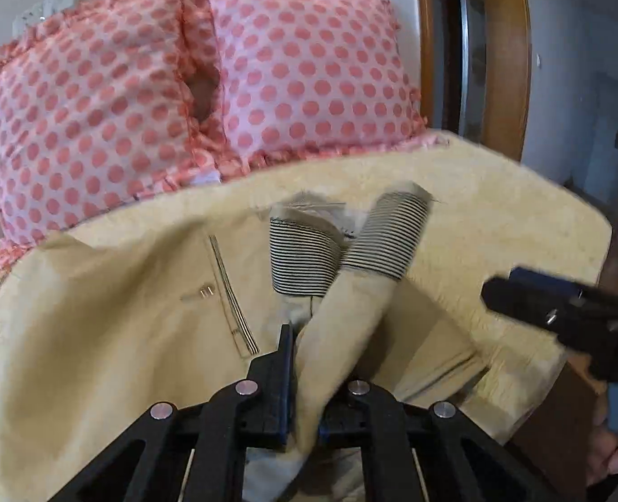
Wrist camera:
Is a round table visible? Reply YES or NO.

NO.

Camera-wise, the spot at pixel (291, 244) or the spot at pixel (196, 241), which is closer? Answer in a sentence.

The spot at pixel (291, 244) is nearer.

Give the pixel coordinates of a striped cuff.

(395, 237)

